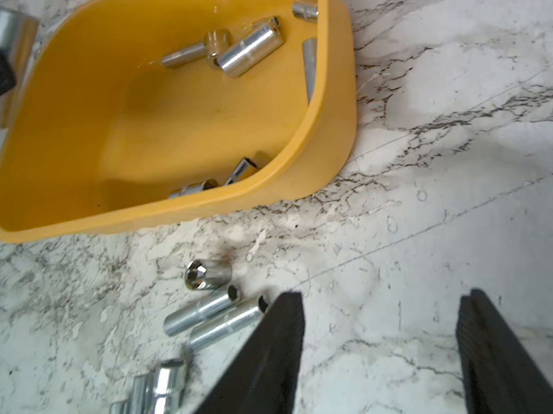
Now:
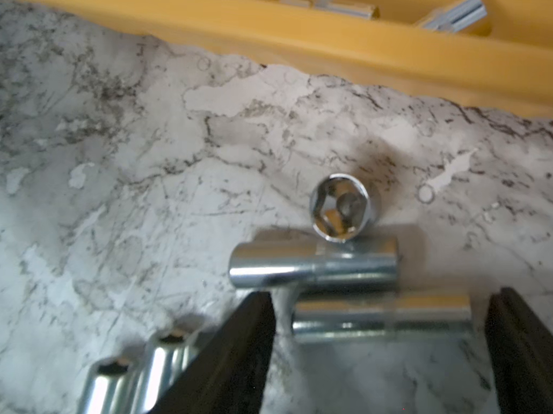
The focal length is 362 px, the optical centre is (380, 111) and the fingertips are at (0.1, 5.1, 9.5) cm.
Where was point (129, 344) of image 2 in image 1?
[131, 392]
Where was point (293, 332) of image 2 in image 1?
[191, 345]
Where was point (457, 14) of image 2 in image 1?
[242, 169]
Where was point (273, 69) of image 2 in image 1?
[183, 224]
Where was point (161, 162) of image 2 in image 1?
[139, 292]
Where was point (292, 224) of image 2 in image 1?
[196, 297]
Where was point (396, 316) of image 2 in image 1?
[231, 321]
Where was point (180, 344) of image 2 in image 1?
[152, 379]
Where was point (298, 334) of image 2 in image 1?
[194, 346]
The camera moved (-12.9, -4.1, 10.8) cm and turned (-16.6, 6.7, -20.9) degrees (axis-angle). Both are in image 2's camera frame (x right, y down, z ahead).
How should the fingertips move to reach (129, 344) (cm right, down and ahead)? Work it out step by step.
In image 1: (131, 392)
Lens distortion: small, but non-square pixels can throw off triangulation
Depth by eye ≈ 11.0 cm
Right of the camera ≈ -7.7 cm
Down from the camera ≈ 6.6 cm
Offset = (right, down, depth) − fingertips = (-7.7, 6.6, 11.0) − (0.1, 5.1, 9.5) = (-7.8, 1.5, 1.5) cm
Would the fingertips close on that exact spot? no
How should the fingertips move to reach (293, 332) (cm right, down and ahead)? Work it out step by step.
In image 1: (191, 345)
Lens distortion: small
With the camera's turn undone = (191, 345) rotated by (16.6, -6.7, 20.9) degrees = (106, 147)
Disparity in x = 106 − 293 = -187 px
Pixels from centre = 106 − 380 = -274 px
Depth = (focal length × move right − pixels from centre × move ahead) ÷ disparity = (362 × (-12.9) − (-274) × 10.8) ÷ (-187) = (-4669.8 − (-2959.2)) ÷ (-187) = -1710.6 ÷ (-187) = 9.1 cm
Right of the camera ≈ -2.2 cm
Down from the camera ≈ 5.2 cm
Offset = (right, down, depth) − fingertips = (-2.2, 5.2, 9.1) − (0.1, 5.1, 9.5) = (-2.3, 0.1, -0.4) cm
Would the fingertips close on that exact spot? maybe
